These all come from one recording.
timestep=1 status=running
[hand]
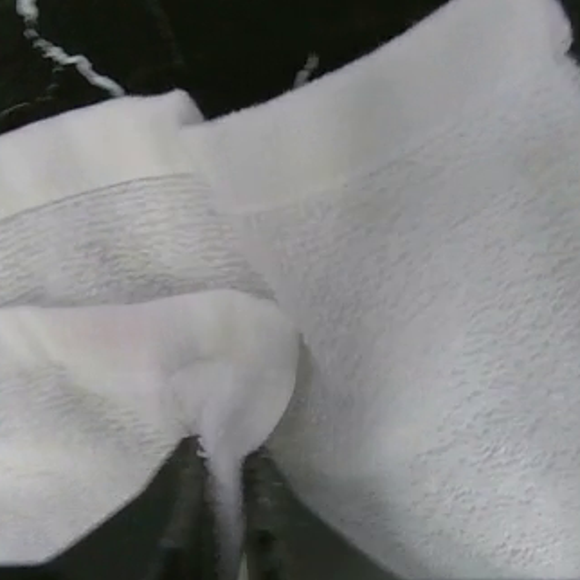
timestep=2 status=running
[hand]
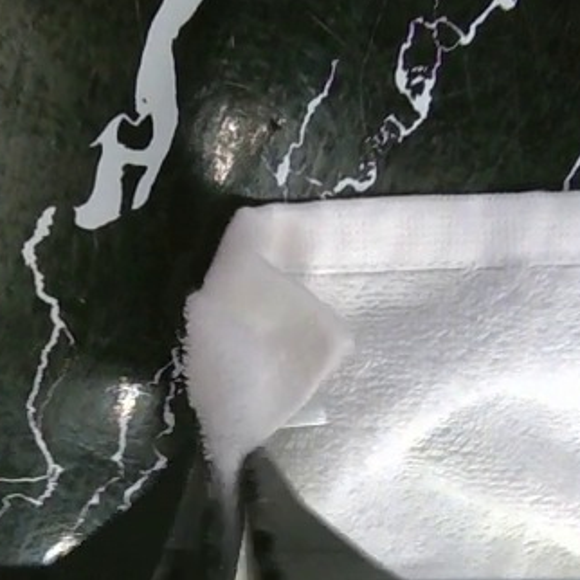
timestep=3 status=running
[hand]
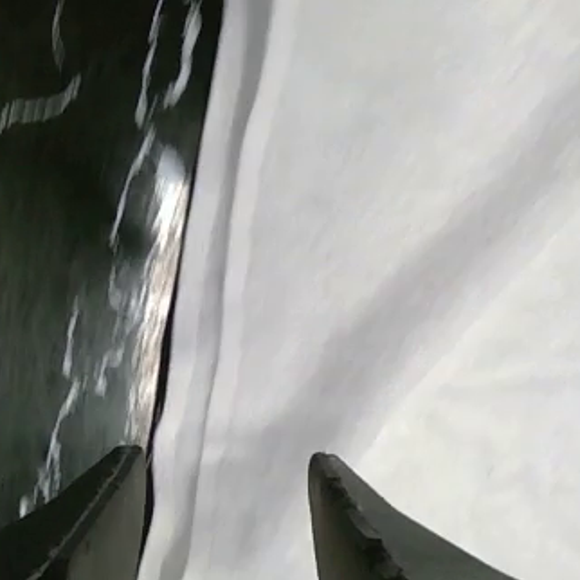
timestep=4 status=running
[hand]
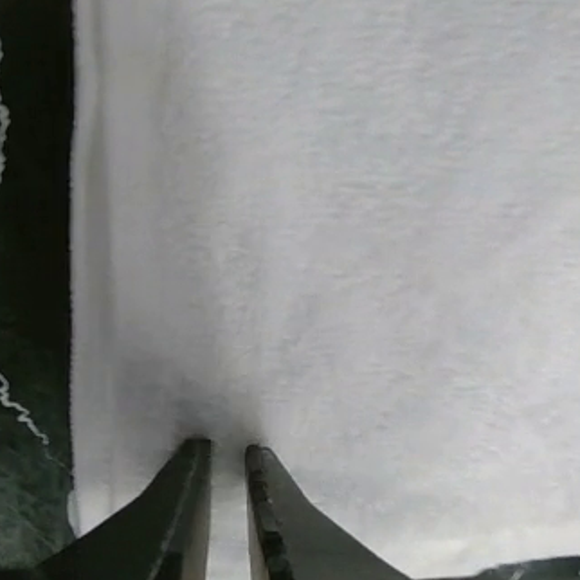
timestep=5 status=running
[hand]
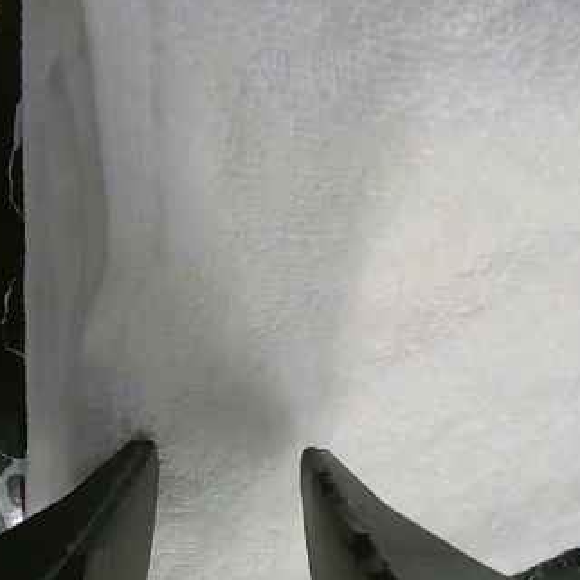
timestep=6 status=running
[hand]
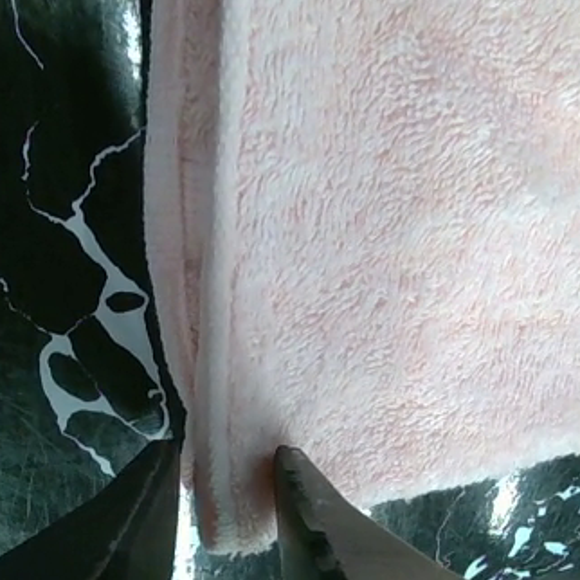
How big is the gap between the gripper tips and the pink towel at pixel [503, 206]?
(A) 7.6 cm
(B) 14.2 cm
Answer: A
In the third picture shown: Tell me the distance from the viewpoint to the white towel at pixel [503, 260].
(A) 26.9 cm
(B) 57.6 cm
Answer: A
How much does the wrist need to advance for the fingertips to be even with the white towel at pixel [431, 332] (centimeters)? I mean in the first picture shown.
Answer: 0.9 cm.
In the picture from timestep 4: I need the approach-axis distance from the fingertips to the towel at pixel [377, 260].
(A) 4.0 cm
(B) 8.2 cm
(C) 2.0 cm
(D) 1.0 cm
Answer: C
